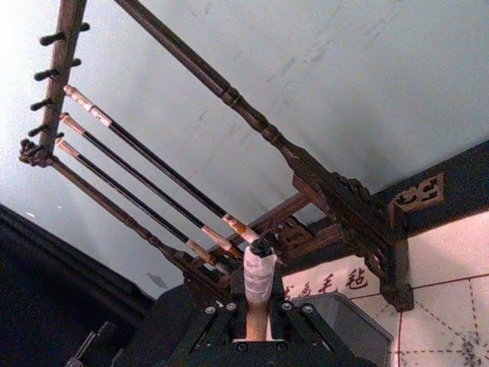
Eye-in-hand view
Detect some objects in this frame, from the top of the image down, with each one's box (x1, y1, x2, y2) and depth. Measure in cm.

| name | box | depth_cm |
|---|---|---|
| dark wooden brush rack | [21, 0, 489, 311] | 23.4 |
| black curtain | [0, 206, 153, 367] | 86.0 |
| white calligraphy felt mat | [283, 213, 489, 367] | 19.5 |

